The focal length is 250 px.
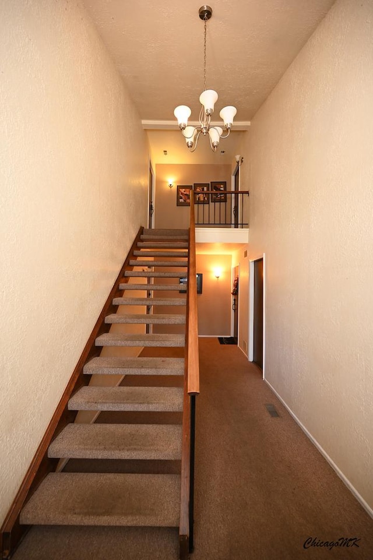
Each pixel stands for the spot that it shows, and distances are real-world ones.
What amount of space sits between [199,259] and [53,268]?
520 cm

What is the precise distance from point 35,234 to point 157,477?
5.76 feet

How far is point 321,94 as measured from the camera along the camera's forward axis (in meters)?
2.21

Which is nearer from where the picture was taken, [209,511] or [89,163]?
[209,511]

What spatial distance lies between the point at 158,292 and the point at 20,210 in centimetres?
544

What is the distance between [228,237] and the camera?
477cm

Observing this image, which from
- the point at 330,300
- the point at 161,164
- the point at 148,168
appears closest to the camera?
the point at 330,300

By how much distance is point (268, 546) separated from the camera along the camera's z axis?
140 cm

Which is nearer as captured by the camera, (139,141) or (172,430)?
(172,430)

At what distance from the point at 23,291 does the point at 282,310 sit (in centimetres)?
268

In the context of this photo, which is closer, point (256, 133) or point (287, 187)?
point (287, 187)

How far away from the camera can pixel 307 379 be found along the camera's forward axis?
2395 mm

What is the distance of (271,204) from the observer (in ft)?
11.2

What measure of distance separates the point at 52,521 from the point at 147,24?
3972 mm

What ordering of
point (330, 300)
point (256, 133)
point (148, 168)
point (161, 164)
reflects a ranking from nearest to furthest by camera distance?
point (330, 300), point (256, 133), point (148, 168), point (161, 164)

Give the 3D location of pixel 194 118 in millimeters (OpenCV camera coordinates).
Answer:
(142, -2721, 4172)

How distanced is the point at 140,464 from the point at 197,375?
1.25 meters

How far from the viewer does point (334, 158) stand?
2027 millimetres

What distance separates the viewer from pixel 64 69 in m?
1.85

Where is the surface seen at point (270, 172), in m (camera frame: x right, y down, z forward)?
(1.18, -1.52, 3.48)

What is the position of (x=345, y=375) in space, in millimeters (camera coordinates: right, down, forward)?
(1198, 721, 1867)

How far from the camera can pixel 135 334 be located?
8.73 ft

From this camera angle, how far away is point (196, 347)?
56.5 inches
